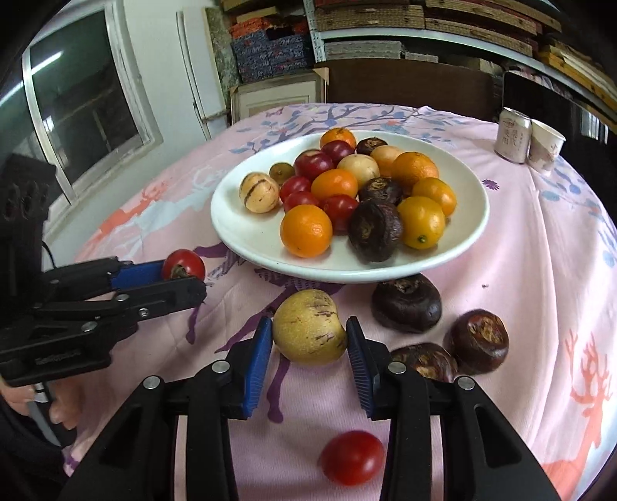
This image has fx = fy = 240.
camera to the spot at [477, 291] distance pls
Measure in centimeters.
14.0 centimeters.

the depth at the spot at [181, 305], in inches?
4.6 inches.

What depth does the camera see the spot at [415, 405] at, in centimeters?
5.7 centimeters.

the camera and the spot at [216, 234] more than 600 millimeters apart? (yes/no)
No.

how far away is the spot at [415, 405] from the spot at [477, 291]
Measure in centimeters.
12.4 centimeters.

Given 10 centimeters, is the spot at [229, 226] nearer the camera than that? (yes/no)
No.

